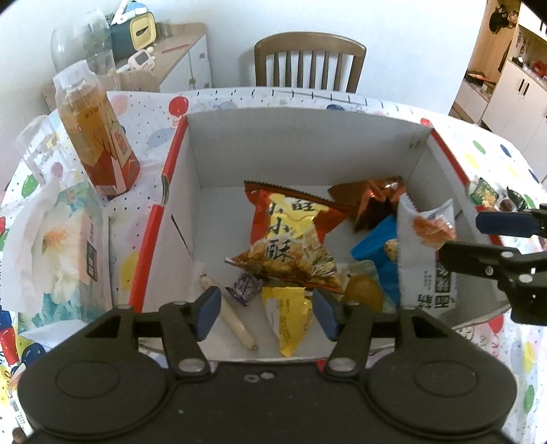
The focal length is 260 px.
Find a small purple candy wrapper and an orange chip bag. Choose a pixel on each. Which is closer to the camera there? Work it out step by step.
Small purple candy wrapper: pixel (248, 286), depth ≈ 22.6 cm
Orange chip bag: pixel (291, 221), depth ≈ 20.3 cm
Comparison: 20.3 < 22.6
Answer: orange chip bag
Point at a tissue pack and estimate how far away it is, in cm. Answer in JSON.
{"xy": [69, 252], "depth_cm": 16.9}
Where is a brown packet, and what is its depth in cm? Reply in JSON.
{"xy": [373, 199], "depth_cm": 24.2}
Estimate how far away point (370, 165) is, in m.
0.282
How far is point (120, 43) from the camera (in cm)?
51.9
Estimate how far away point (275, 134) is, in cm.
25.0
